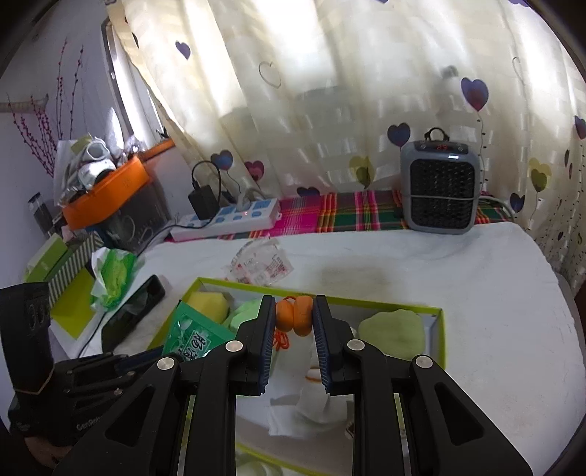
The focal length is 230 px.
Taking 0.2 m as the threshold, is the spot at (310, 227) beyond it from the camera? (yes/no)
yes
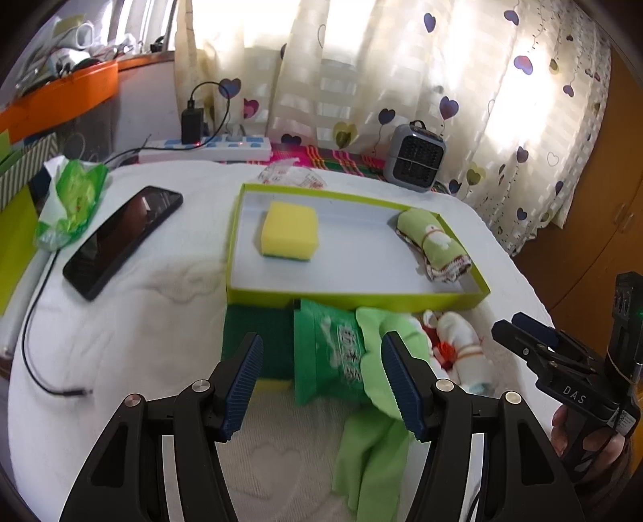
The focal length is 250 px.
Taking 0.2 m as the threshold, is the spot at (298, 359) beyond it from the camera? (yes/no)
no
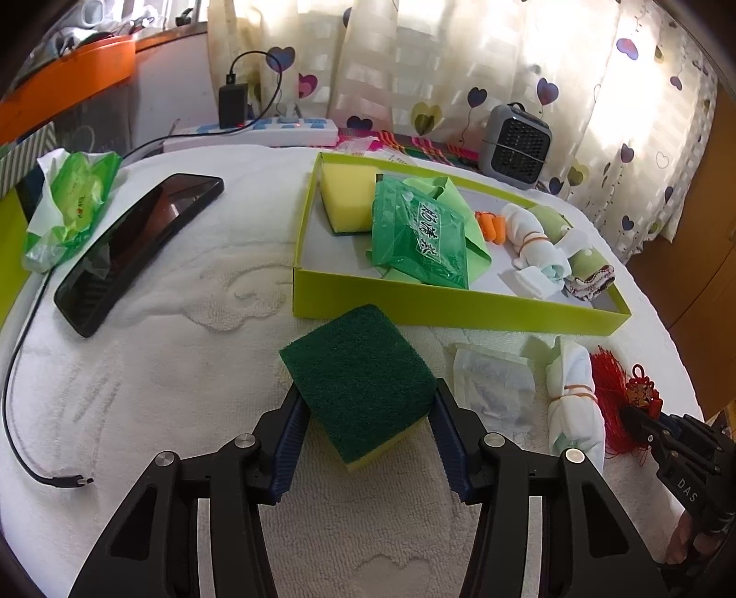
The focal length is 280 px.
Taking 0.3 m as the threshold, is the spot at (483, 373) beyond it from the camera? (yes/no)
no
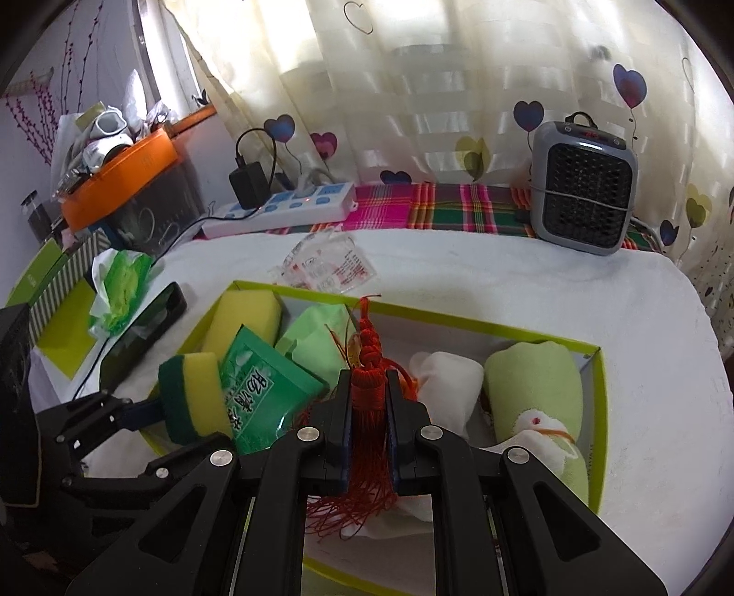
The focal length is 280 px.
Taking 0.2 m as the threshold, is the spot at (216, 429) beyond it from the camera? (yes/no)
no
